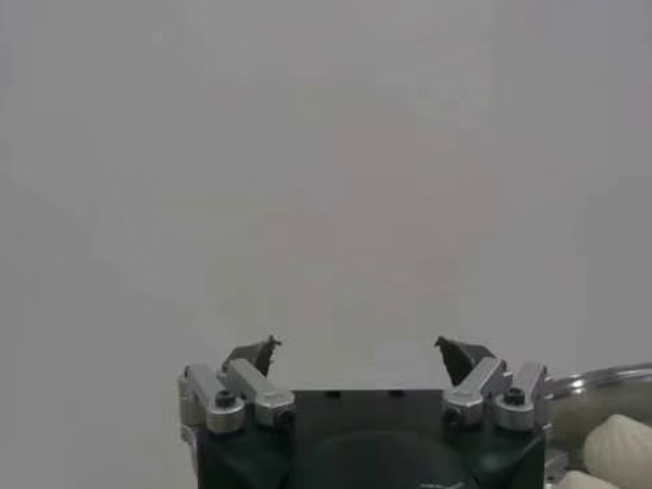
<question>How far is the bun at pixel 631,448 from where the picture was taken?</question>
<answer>~381mm.</answer>
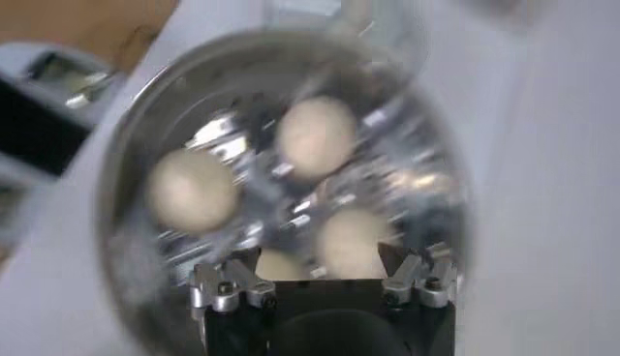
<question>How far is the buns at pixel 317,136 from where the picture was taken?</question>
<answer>~289mm.</answer>
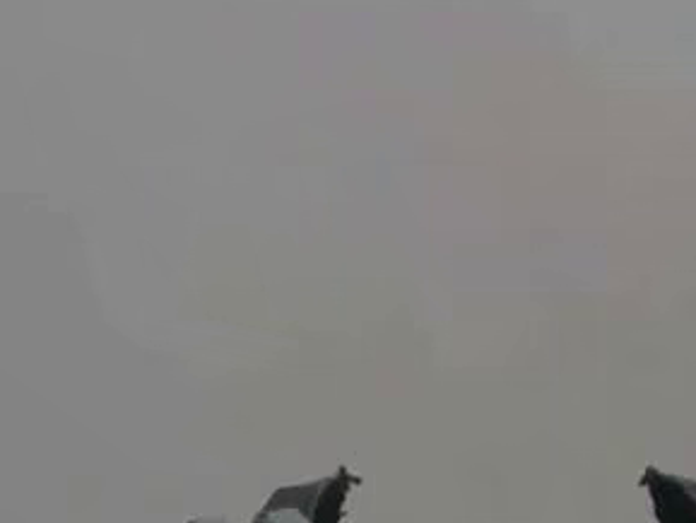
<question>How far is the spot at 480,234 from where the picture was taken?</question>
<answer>~625mm.</answer>
